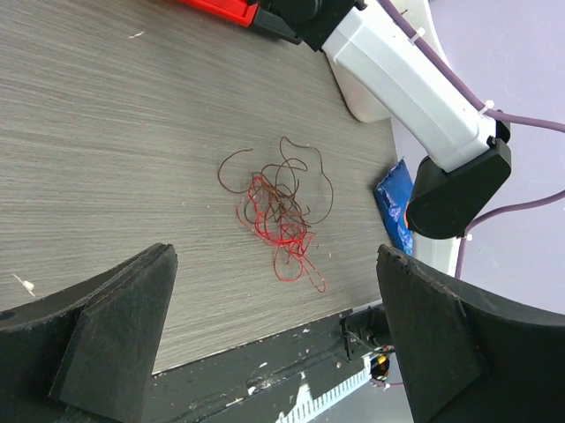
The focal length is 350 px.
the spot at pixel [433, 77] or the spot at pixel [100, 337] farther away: The spot at pixel [433, 77]
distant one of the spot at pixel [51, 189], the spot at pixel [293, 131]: The spot at pixel [293, 131]
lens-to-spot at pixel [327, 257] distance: 23 in
